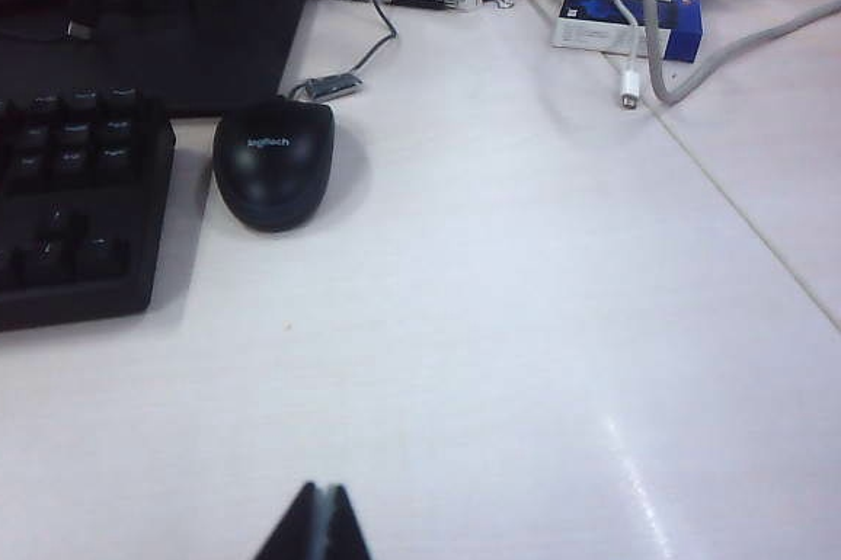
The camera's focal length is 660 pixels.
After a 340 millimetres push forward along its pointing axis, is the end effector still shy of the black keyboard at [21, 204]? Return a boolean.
False

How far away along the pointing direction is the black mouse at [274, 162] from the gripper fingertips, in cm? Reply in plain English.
The forward offset of the black mouse at [274, 162] from the gripper's fingertips along the gripper's axis is 22.8 centimetres.

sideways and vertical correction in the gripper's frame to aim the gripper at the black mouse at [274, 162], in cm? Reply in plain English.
In the gripper's own frame, pointing the fingers straight at the black mouse at [274, 162] calls for a shift of 4.8 centimetres to the left and 4.6 centimetres down.

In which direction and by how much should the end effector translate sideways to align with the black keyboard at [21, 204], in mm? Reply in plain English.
Lining my fingers up with the black keyboard at [21, 204] takes a sideways move of 157 millimetres to the left.

